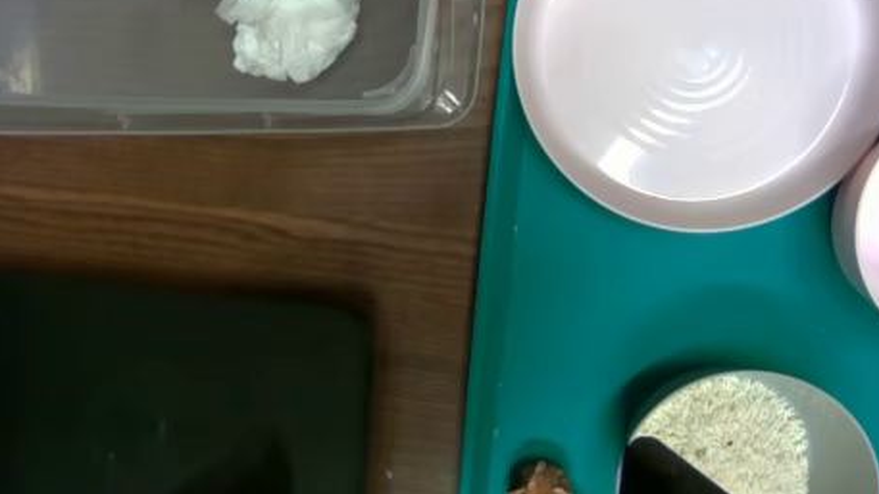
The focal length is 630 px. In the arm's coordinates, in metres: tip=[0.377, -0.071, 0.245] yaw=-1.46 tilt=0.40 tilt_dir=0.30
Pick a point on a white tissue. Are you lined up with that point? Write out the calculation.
White tissue: pixel (297, 10)
Spot straight below the gripper: (490, 278)
Offset right in the image ≈ -0.096 m
Offset up in the image ≈ 0.133 m
Image right, in the arm's axes = (cos(yaw), sin(yaw)) = (cos(-1.46), sin(-1.46)) = (0.111, -0.994)
Image up, in the arm's axes = (-sin(yaw), cos(yaw)) = (0.994, 0.111)
Move = offset right * image right + offset up * image up = -0.096 * (0.111, -0.994) + 0.133 * (0.994, 0.111) = (0.122, 0.110) m
Target = tip + move = (0.377, -0.071) + (0.122, 0.110) = (0.499, 0.039) m
Distance to move = sqrt(0.122^2 + 0.110^2) = 0.164 m
Lined up (within 0.02 m)? 0.164 >= 0.02, so no
